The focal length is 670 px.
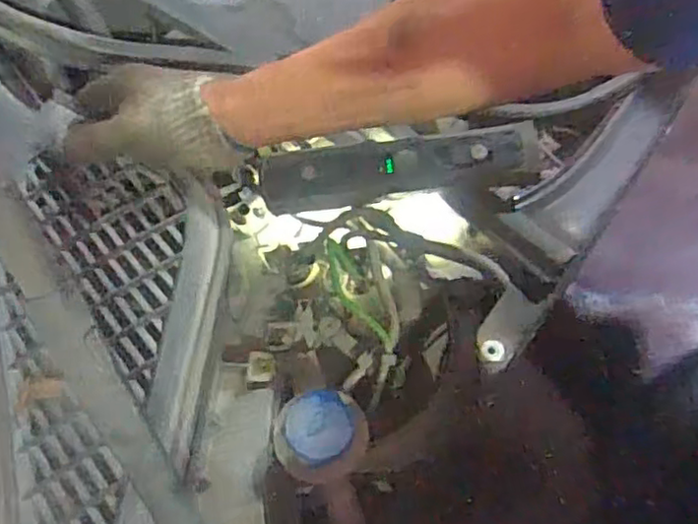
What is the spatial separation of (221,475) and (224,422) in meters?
0.041

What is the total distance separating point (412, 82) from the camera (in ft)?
1.499

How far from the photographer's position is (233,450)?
494mm

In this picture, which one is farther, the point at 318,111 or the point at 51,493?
the point at 318,111

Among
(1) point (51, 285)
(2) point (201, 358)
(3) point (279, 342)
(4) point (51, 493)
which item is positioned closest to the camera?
(1) point (51, 285)

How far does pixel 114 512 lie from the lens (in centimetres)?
40.7

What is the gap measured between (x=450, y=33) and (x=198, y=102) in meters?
0.181

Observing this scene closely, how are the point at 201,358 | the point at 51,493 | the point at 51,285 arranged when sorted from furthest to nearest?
the point at 201,358 → the point at 51,493 → the point at 51,285

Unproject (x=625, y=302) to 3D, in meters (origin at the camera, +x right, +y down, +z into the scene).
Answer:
(0.202, 0.030, 0.495)

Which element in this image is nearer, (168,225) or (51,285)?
(51,285)

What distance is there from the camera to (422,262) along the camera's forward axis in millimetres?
566

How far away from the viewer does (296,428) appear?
18.32 inches

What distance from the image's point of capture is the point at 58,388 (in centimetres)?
44.5

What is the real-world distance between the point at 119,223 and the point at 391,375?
23.4 centimetres

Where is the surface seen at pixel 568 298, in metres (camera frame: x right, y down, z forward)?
(0.166, 0.028, 0.510)

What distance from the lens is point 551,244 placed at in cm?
53.8

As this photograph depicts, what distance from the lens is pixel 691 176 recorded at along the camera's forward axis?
0.534 metres

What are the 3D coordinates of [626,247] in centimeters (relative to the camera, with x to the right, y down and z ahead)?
(21.2, -1.1, 51.8)

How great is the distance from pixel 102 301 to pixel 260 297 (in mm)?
147

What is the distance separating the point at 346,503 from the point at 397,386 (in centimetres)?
9.3

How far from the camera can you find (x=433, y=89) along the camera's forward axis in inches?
18.17

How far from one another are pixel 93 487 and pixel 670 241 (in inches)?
17.43

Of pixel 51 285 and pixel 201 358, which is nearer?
pixel 51 285
